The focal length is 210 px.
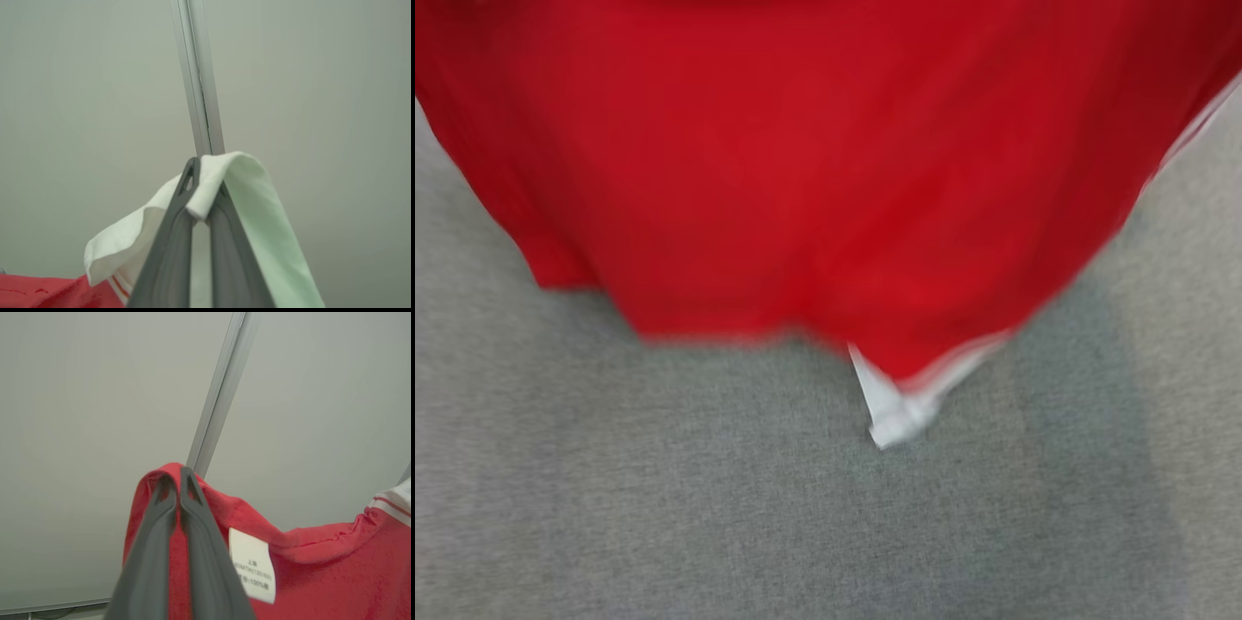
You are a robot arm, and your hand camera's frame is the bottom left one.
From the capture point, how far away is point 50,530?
463 millimetres

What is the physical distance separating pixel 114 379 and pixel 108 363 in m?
0.032

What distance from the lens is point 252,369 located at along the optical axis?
0.526 meters

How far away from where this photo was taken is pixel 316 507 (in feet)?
2.877

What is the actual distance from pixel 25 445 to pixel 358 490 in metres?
1.134

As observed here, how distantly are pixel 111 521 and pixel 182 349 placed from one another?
0.453 m

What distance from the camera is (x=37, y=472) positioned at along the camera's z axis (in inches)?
15.85

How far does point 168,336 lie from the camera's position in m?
0.414

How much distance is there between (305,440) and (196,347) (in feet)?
1.495

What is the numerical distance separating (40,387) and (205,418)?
35.8 cm

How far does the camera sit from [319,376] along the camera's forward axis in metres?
0.613

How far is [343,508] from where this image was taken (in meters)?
0.929

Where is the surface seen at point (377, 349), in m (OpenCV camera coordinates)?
(0.518, -0.353, 0.648)

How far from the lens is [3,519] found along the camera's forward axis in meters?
0.405

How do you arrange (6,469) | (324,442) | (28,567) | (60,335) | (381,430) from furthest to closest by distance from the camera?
(381,430) → (324,442) → (28,567) → (6,469) → (60,335)

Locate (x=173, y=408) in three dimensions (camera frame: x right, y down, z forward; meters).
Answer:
(-0.074, -0.135, 0.482)

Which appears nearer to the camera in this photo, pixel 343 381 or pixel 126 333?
pixel 126 333

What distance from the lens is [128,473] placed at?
49.7 centimetres

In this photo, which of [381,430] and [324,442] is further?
[381,430]

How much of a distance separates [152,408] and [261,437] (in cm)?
33.1

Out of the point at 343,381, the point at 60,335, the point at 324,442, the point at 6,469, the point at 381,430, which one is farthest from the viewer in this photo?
the point at 381,430

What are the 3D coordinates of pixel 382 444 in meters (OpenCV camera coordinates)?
(0.698, -0.086, 0.878)

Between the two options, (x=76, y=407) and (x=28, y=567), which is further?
(x=28, y=567)
